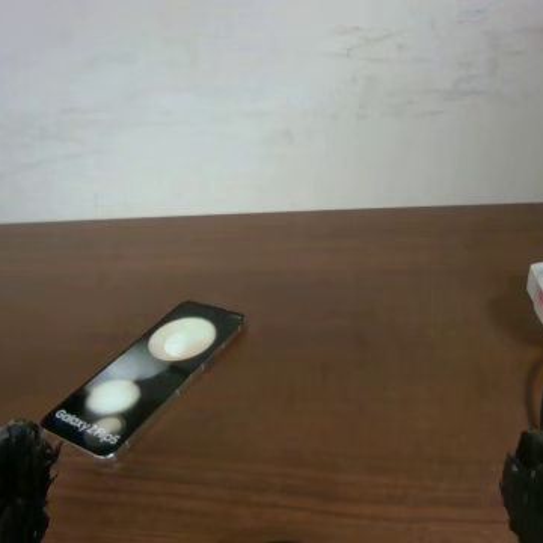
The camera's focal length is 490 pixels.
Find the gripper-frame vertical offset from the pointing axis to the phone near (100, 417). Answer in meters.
Shift 0.161 m down.

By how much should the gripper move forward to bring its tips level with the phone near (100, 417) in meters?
Around 0.191 m to go.

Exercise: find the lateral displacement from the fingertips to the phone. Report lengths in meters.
0.127 m to the left, more or less.

